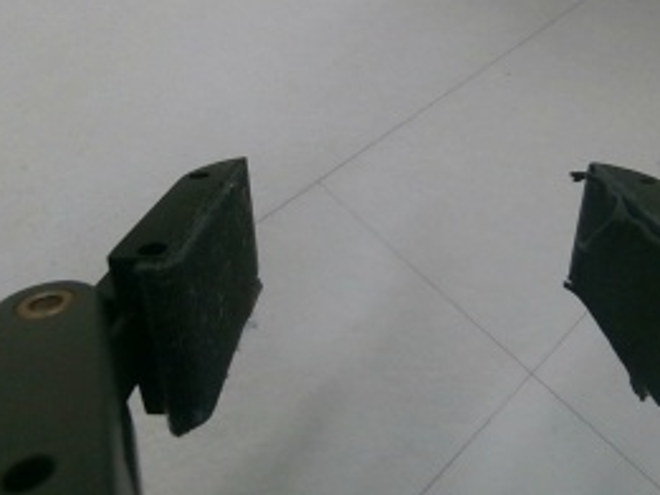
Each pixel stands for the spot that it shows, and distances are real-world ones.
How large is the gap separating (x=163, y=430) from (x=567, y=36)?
0.714 ft

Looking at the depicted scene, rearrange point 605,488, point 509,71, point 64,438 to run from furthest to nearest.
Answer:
1. point 509,71
2. point 605,488
3. point 64,438

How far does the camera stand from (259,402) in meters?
0.150

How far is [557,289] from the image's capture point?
166 mm

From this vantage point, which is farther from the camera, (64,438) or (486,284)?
(486,284)

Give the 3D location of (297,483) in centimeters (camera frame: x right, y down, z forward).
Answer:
(-0.8, 6.0, 13.9)

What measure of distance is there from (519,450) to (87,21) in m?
0.232

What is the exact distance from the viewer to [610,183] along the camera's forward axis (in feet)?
0.316

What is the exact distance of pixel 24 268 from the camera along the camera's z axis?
0.570 feet

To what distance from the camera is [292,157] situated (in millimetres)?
196

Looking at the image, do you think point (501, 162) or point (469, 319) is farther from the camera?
point (501, 162)

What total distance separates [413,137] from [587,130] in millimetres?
67

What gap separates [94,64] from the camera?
0.223 metres

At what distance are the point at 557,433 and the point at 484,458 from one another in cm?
2.2

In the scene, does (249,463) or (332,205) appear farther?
(332,205)

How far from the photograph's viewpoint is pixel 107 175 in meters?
0.193

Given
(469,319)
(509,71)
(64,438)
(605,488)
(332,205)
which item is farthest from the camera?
(509,71)

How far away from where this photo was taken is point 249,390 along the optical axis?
0.499ft

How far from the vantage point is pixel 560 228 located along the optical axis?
17.7cm

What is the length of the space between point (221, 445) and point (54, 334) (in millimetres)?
82

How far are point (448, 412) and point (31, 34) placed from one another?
219mm

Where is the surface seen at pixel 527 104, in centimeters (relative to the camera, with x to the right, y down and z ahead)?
(7.7, -5.6, 20.7)

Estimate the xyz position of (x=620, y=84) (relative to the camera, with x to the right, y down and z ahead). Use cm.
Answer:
(11.8, -6.6, 21.3)
